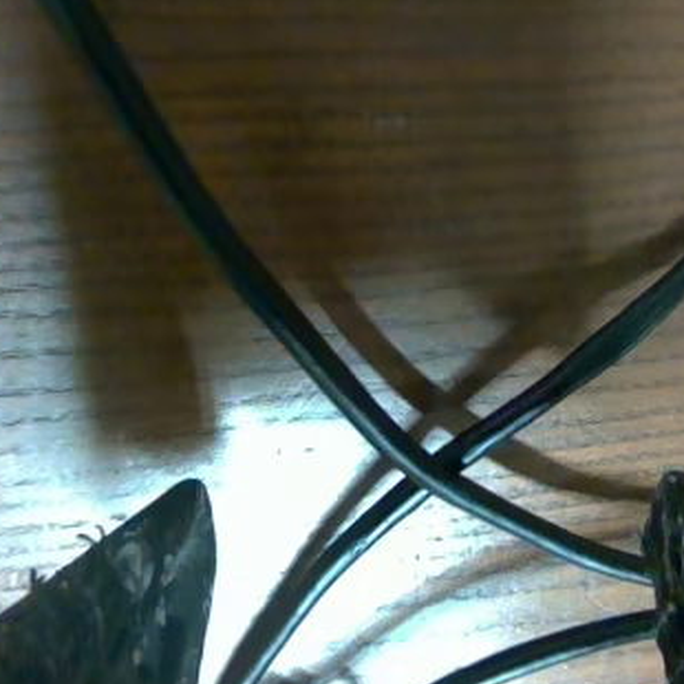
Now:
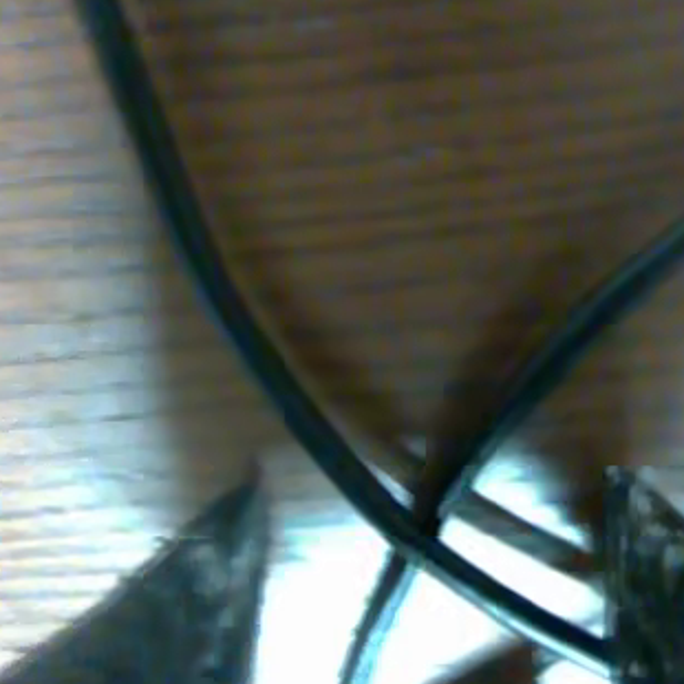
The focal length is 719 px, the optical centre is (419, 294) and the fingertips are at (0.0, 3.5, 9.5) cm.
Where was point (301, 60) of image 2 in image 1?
[381, 148]
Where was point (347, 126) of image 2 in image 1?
[410, 200]
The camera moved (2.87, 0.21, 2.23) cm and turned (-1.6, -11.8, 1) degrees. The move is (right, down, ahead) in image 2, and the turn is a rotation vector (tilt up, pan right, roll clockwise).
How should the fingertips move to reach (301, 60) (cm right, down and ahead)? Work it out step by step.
Same point in image 1: (381, 148)
Lens distortion: small
Without the rotation = (381, 148) rotated by (1.6, 11.8, -1) degrees = (527, 125)
Shift in x = 527 − 301 = 226 px
Pixels from centre = 527 − 419 = 108 px
Depth = (focal length × move right − pixels from centre × move ahead) / shift = (719 × 2.87 − 108 × 2.23) / 226 = (2063.53 − 240.84) / 226 = 1822.69 / 226 = 8.1 cm
Right of the camera = (x − centre x) × depth / focal length = (301 − 419) × 8.1 / 719 = -1.3 cm
Down from the camera = (y − centre y) × depth / focal length = (60 − 294) × 8.1 / 719 = -2.6 cm
From the fingertips = (right, down, depth) − fingertips = (-1.3, -2.6, 8.1) − (0.0, 3.5, 9.5) = (-1.3, -6.1, -1.4) cm
Would closing now pinch that exact spot? no
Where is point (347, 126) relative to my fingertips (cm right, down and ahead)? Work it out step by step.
Same point in image 1: (410, 200)
Lens distortion: small
Without the rotation = (410, 200) rotated by (1.6, 11.8, -1) degrees = (558, 176)
Shift in x = 558 − 347 = 211 px
Pixels from centre = 558 − 419 = 139 px
Depth = (focal length × move right − pixels from centre × move ahead) / shift = (719 × 2.87 − 139 × 2.23) / 211 = (2063.53 − 309.97) / 211 = 1753.56 / 211 = 8.3 cm
Right of the camera = (x − centre x) × depth / focal length = (347 − 419) × 8.3 / 719 = -0.8 cm
Down from the camera = (y − centre y) × depth / focal length = (126 − 294) × 8.3 / 719 = -1.9 cm
From the fingertips = (right, down, depth) − fingertips = (-0.8, -1.9, 8.3) − (0.0, 3.5, 9.5) = (-0.8, -5.4, -1.2) cm
Would closing now pinch that exact spot? no
